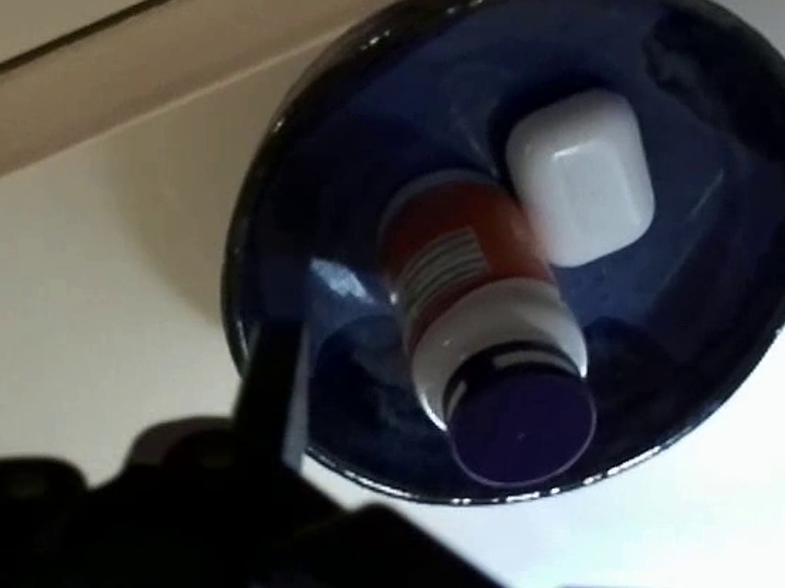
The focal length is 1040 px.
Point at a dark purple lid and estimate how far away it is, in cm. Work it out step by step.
Location: (524, 409)
Opposite edges: (451, 441), (593, 406)
Span in pixels = √((593 - 451)² + (441 - 406)²) = 146 px
Physical span ≈ 3.9 cm
Depth = focal length × physical span / span in pixels = 1040 × 3.9 / 146 = 27.8 cm
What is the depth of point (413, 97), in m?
0.314
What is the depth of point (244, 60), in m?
0.336
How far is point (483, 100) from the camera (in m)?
0.326
